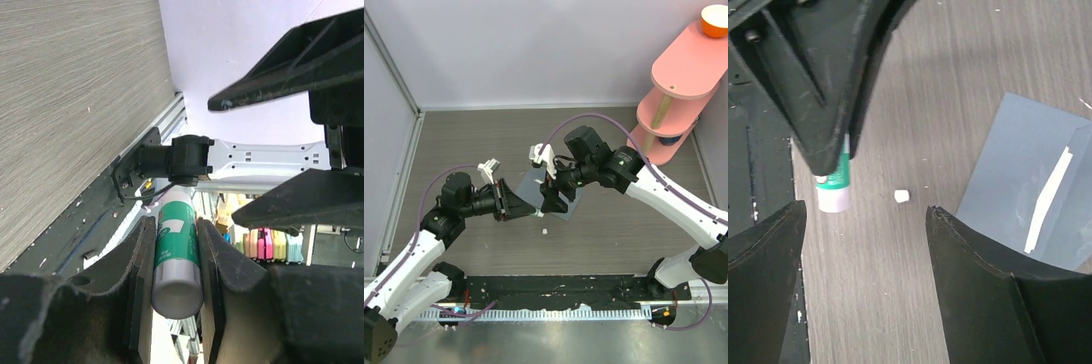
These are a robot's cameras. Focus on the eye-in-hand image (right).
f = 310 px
Query: What's the horizontal offset of the pale strip at 1046,198 from the tool tip in this view, in mm?
Result: right by 212 millimeters
Query: How far are the gripper fingertips from the slate blue-grey envelope at 1027,175, in mm?
Result: approximately 293 millimeters
Query: What forward distance along the approach axis separates the fingertips from the pale strip at 1046,198, in mm?
Result: approximately 131 millimeters
